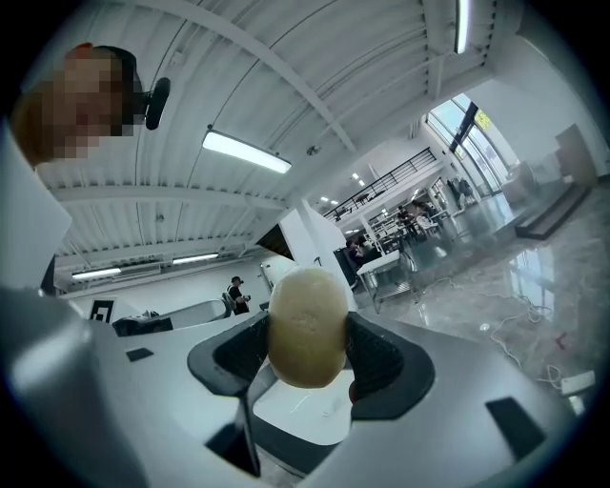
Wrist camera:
Q: Check which of the point at <434, 290> and the point at <276, 177> is farther from the camera.
A: the point at <276, 177>
Q: Depth order question: does the point at <254, 166> come after the point at <179, 285> going away from the camera? (Y/N)
A: N
Q: Please report the distance between the lens and the point at <274, 231>. Give it in meters. No need to be exact.
A: 4.3 metres
Q: Distance of the point at <276, 238> from the lens (meters)? No need to be exact.
A: 4.5 metres
